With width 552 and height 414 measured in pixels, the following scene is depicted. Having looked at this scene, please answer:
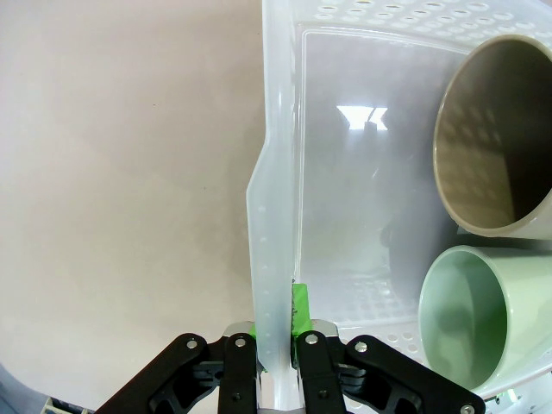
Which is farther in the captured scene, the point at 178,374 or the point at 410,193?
the point at 410,193

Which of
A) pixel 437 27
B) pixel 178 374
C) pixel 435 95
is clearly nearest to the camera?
pixel 178 374

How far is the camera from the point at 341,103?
165mm

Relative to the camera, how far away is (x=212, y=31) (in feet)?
0.472

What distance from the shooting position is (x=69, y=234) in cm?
19.5

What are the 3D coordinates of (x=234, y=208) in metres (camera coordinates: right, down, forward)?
(-0.025, -0.002, 0.187)

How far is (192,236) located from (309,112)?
0.104 metres

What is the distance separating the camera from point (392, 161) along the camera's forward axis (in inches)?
6.98

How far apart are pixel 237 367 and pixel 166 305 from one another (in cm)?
14.8

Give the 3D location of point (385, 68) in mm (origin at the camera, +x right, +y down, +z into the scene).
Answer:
(62, -81, 158)

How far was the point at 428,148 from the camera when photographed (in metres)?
0.175

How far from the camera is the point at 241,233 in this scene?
195 mm

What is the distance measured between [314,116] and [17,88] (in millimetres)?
203

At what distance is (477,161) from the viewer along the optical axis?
16.0cm

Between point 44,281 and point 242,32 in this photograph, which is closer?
point 242,32

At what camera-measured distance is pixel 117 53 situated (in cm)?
14.7

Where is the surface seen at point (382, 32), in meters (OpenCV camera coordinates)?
(0.060, -0.101, 0.149)

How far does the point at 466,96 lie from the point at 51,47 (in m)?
0.254

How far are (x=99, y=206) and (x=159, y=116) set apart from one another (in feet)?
0.248

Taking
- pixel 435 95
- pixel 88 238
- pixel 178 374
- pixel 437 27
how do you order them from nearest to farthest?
pixel 178 374 → pixel 437 27 → pixel 435 95 → pixel 88 238

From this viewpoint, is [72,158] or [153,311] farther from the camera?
[153,311]

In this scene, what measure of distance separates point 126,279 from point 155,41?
16.3 centimetres

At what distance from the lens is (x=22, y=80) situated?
0.148 metres
